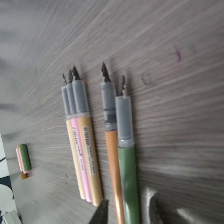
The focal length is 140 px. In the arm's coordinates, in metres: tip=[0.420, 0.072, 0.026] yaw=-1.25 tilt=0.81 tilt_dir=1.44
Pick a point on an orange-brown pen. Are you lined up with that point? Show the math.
Orange-brown pen: at (114, 168)
Going straight down, the gripper lands at: (134, 202)
Offset right in the image ≈ -0.018 m
Offset up in the image ≈ 0.019 m
Image right, in the arm's axes = (cos(yaw), sin(yaw)) = (cos(-1.25), sin(-1.25)) = (0.315, -0.949)
Image up, in the arm's axes = (-sin(yaw), cos(yaw)) = (0.949, 0.315)
Move = offset right × image right + offset up × image up = -0.018 × (0.315, -0.949) + 0.019 × (0.949, 0.315) = (0.012, 0.023) m
Goal = tip + move = (0.420, 0.072) + (0.012, 0.023) = (0.432, 0.095) m
Distance to move = √(0.012² + 0.023²) = 0.026 m
Lined up (within 0.02 m)? 0.026 ≥ 0.02, so no
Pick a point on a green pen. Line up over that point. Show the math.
Green pen: at (128, 173)
Going straight down, the gripper lands at: (134, 202)
Offset right in the image ≈ -0.004 m
Offset up in the image ≈ 0.019 m
Image right, in the arm's axes = (cos(yaw), sin(yaw)) = (cos(-1.25), sin(-1.25)) = (0.315, -0.949)
Image up, in the arm's axes = (-sin(yaw), cos(yaw)) = (0.949, 0.315)
Move = offset right × image right + offset up × image up = -0.004 × (0.315, -0.949) + 0.019 × (0.949, 0.315) = (0.017, 0.010) m
Goal = tip + move = (0.420, 0.072) + (0.017, 0.010) = (0.437, 0.082) m
Distance to move = √(0.017² + 0.010²) = 0.01972 m
Already lined up (within 0.02 m)? 0.01972 < 0.02, so yes
